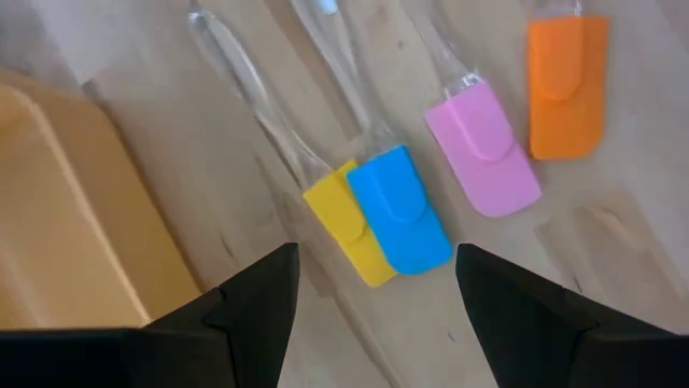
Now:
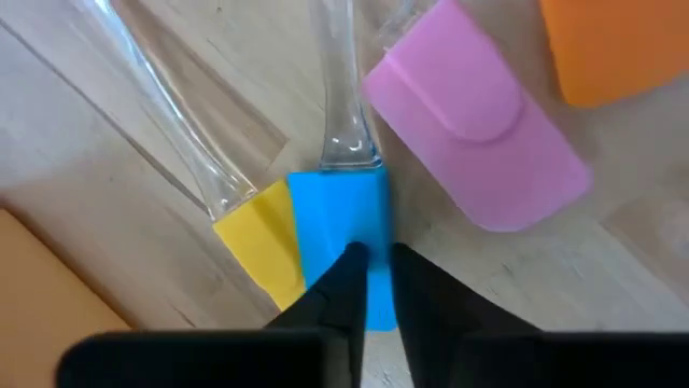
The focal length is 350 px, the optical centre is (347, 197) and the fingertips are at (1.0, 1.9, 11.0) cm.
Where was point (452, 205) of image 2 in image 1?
[464, 196]
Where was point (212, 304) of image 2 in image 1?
[255, 233]
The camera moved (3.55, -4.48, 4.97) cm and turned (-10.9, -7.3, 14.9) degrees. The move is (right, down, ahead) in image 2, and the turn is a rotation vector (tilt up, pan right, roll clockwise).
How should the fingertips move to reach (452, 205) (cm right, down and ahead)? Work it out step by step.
Same point in image 1: (464, 196)
Lens distortion: small
Without the rotation = (464, 196) rotated by (10.9, 7.3, -14.9) degrees = (506, 88)
Disparity in y = 88 - 205 = -117 px
Pixels from centre = 88 - 197 = -109 px
Depth = (focal length * move down - pixels from centre * move ahead) / disparity = (350 * (-4.48) - (-109) * 4.97) / (-117) = (-1568 - (-541.73)) / (-117) = -1026.27 / (-117) = 8.8 cm
Right of the camera = (x - centre x) * depth / focal length = (452 - 347) * 8.8 / 350 = 2.6 cm
Down from the camera = (y - centre y) * depth / focal length = (205 - 197) * 8.8 / 350 = 0.2 cm
From the fingertips = (right, down, depth) - fingertips = (2.6, 0.2, 8.8) - (1.0, 1.9, 11.0) = (1.6, -1.7, -2.2) cm
Would closing now pinch that exact spot? no
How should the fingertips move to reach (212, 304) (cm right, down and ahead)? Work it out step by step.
Same point in image 1: (255, 233)
Lens distortion: small
Without the rotation = (255, 233) rotated by (10.9, 7.3, -14.9) degrees = (305, 183)
Disparity in y = 183 - 304 = -121 px
Pixels from centre = 183 - 197 = -14 px
Depth = (focal length * move down - pixels from centre * move ahead) / disparity = (350 * (-4.48) - (-14) * 4.97) / (-121) = (-1568 - (-69.58)) / (-121) = -1498.42 / (-121) = 12.4 cm
Right of the camera = (x - centre x) * depth / focal length = (212 - 347) * 12.4 / 350 = -4.8 cm
Down from the camera = (y - centre y) * depth / focal length = (304 - 197) * 12.4 / 350 = 3.8 cm
From the fingertips = (right, down, depth) - fingertips = (-4.8, 3.8, 12.4) - (1.0, 1.9, 11.0) = (-5.8, 1.9, 1.4) cm
Would closing now pinch that exact spot? no
